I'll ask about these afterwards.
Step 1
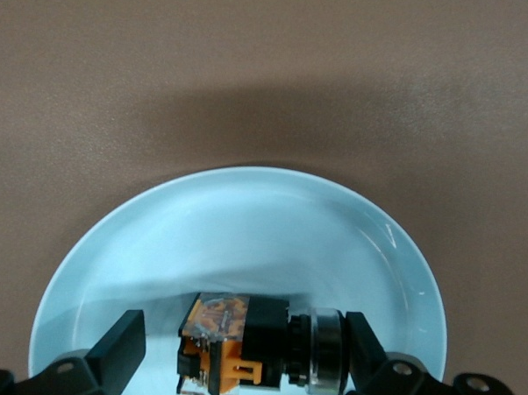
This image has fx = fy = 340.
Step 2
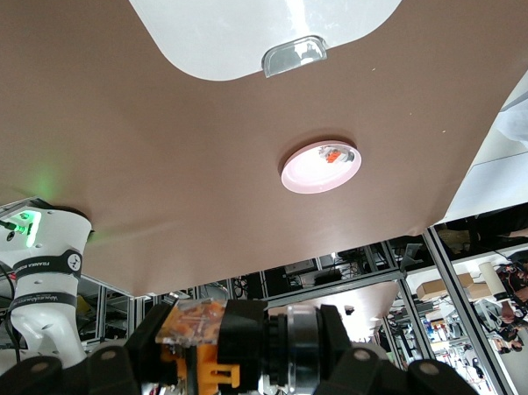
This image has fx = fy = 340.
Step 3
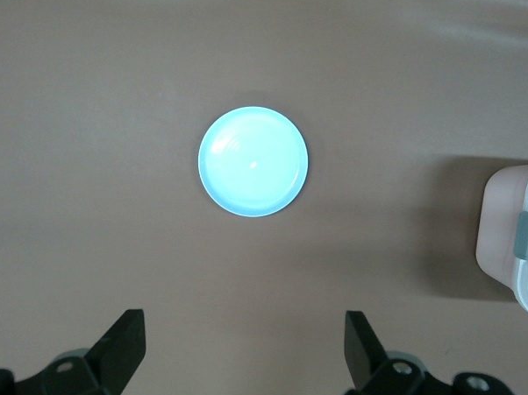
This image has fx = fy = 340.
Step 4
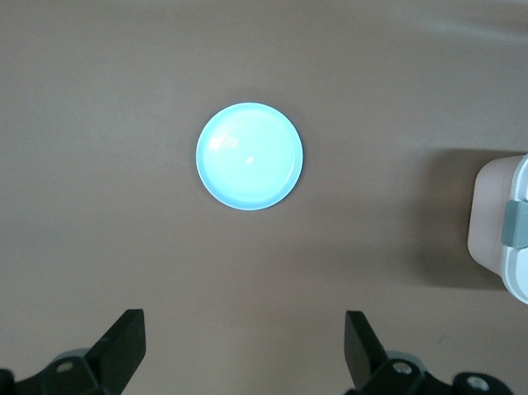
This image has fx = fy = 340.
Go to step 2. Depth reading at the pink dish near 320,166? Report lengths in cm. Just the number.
75.6
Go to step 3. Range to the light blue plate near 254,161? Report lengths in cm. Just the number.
58.7
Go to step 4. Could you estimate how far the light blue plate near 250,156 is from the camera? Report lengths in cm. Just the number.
60.4
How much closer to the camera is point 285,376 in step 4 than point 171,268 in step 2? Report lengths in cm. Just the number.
50.8
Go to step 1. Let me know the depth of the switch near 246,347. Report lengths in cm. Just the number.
12.9
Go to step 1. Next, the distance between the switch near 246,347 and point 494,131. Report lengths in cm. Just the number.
15.0
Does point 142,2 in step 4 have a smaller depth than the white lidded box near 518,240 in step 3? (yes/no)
no
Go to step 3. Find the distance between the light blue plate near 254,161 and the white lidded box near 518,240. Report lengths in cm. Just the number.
40.6
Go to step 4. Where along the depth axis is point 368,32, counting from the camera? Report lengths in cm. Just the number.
58.7
